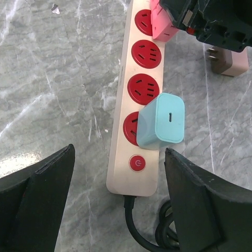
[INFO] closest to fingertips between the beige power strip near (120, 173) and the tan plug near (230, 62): The beige power strip
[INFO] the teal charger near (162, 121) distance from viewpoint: 16.6 centimeters
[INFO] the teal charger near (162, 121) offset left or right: Right: 3.4 centimeters
